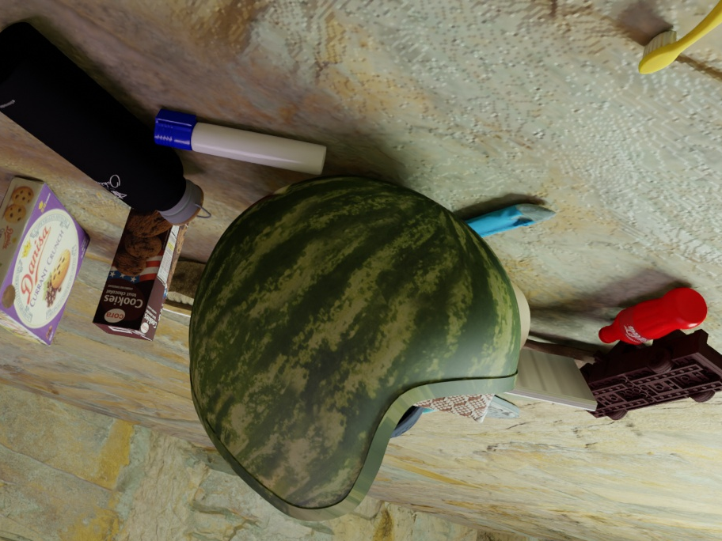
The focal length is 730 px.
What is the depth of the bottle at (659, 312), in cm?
67.4
